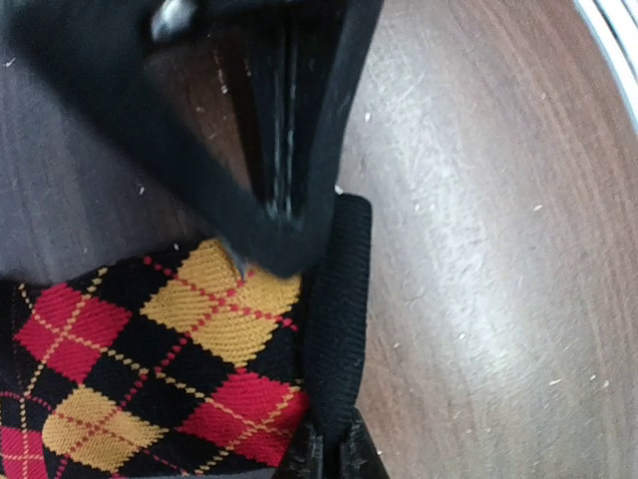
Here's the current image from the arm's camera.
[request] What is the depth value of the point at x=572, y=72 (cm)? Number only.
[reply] 9.6
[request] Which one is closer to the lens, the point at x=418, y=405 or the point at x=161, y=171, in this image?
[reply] point at x=161, y=171
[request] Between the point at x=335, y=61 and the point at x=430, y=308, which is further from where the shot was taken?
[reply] point at x=430, y=308
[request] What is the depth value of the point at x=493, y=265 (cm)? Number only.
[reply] 9.7
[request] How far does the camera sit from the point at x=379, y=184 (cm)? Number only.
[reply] 9.5
